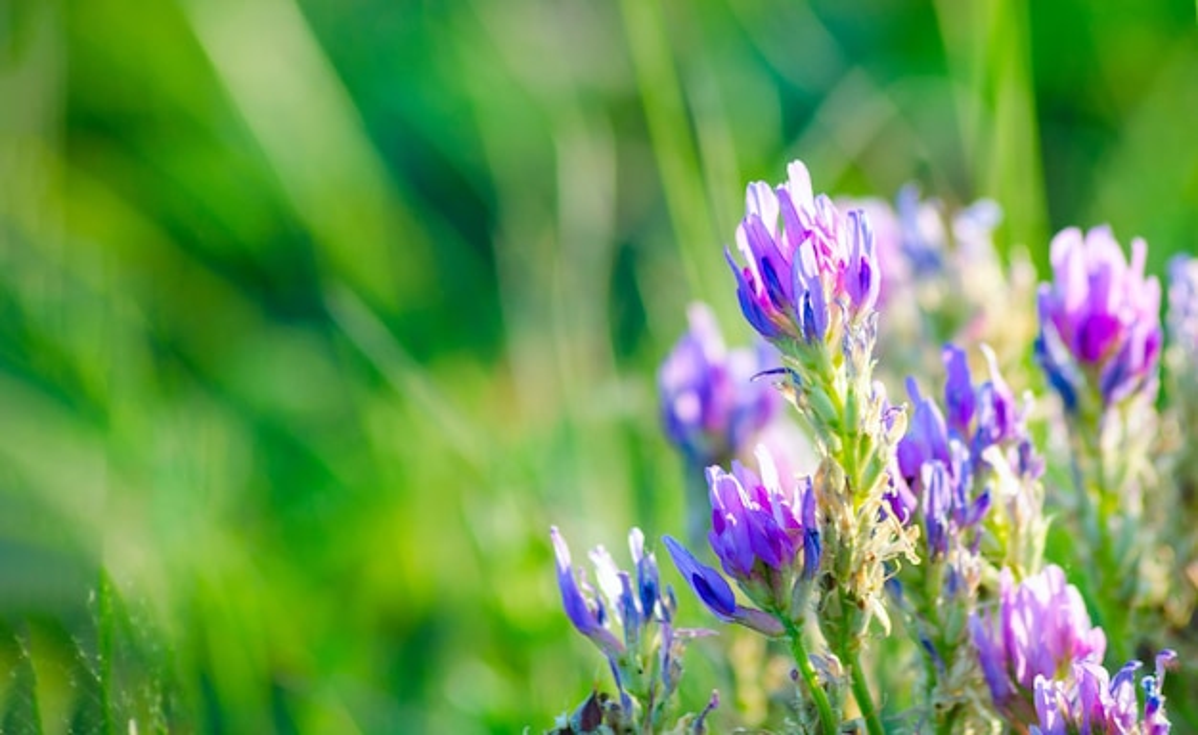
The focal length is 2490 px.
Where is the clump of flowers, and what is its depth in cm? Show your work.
Location: (714, 393)
Opposite edges: (707, 307), (718, 462)
Size in pixels = √((718 − 707)² + (462 − 307)²) = 155 px
Real size ≈ 2.8 cm
Distance = focal length × real size ÷ size in pixels = 2490 × 2.8 ÷ 155 = 45.0 cm
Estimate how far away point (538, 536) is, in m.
0.52
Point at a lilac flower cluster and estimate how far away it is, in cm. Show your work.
Location: (626, 626)
Opposite edges: (555, 529), (663, 714)
Size in pixels = √((663 − 555)² + (714 − 529)²) = 214 px
Real size ≈ 2.9 cm
Distance = focal length × real size ÷ size in pixels = 2490 × 2.9 ÷ 214 = 33.7 cm
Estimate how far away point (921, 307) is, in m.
0.47
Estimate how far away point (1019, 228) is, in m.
0.54
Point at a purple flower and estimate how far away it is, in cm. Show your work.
Location: (802, 261)
Opposite edges: (787, 169), (821, 341)
Size in pixels = √((821 − 787)² + (341 − 169)²) = 175 px
Real size ≈ 2.3 cm
Distance = focal length × real size ÷ size in pixels = 2490 × 2.3 ÷ 175 = 32.7 cm
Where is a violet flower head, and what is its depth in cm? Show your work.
Location: (754, 542)
Opposite edges: (737, 621), (768, 450)
Size in pixels = √((768 − 737)² + (621 − 450)²) = 174 px
Real size ≈ 2.3 cm
Distance = focal length × real size ÷ size in pixels = 2490 × 2.3 ÷ 174 = 32.9 cm
